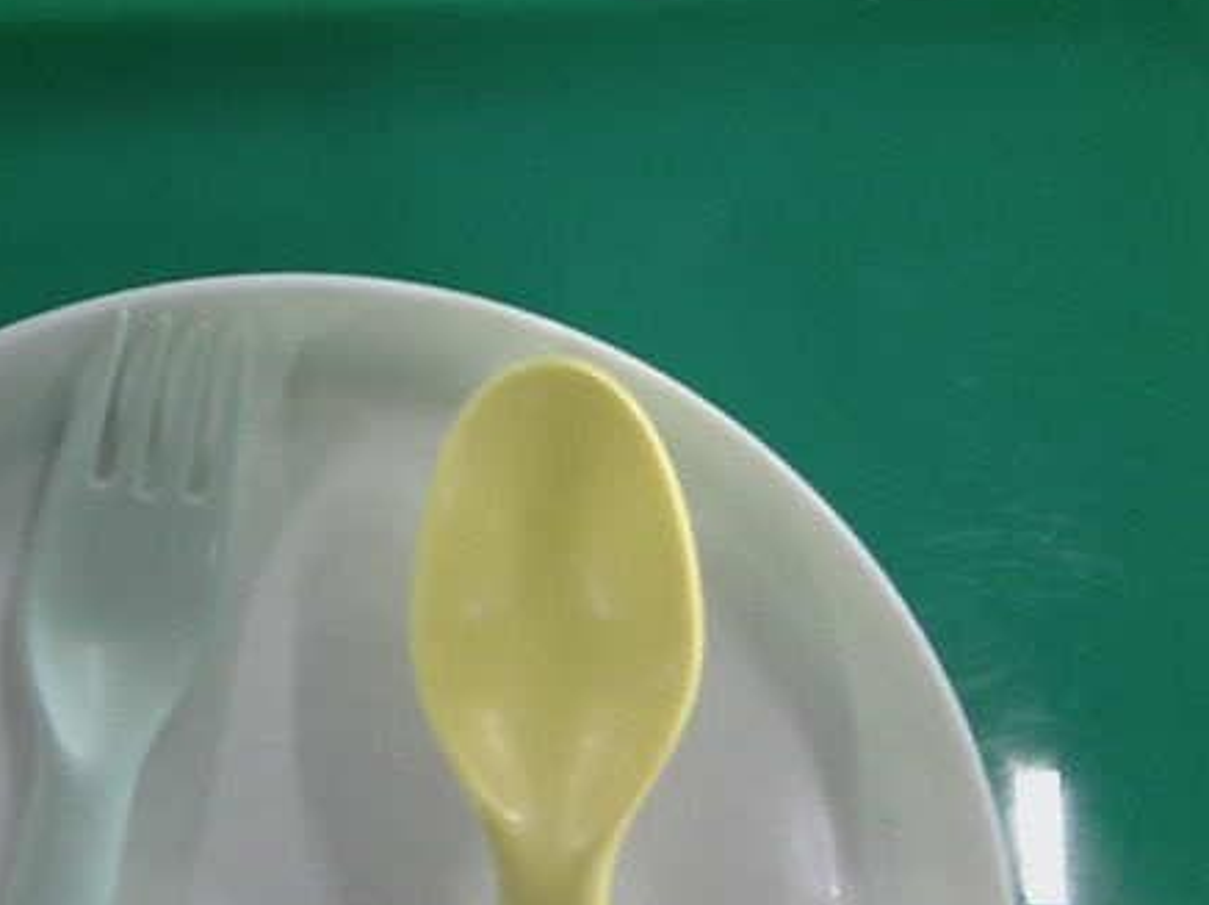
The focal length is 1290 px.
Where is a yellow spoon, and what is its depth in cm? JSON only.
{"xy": [554, 593], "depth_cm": 15.7}
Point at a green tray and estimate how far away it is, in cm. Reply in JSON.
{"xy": [881, 76], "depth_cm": 19.0}
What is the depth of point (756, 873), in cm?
17.9
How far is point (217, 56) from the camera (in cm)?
18.3
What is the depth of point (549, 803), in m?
0.150
